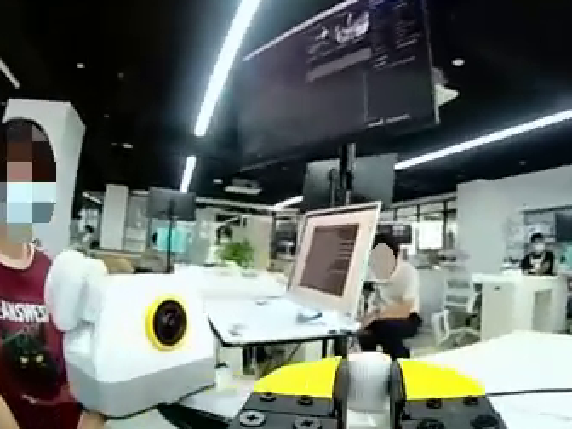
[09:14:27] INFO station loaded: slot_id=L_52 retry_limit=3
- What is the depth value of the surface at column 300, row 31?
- 33.3 inches
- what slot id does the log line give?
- the slot id in the log is L_52.
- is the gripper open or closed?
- it looks closed
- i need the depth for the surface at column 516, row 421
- 15.3 inches
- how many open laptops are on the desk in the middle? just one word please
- one
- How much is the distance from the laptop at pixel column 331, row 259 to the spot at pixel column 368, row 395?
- 27.1 inches
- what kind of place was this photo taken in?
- it looks like an open office or lab with desks, screens and a dark ceiling.
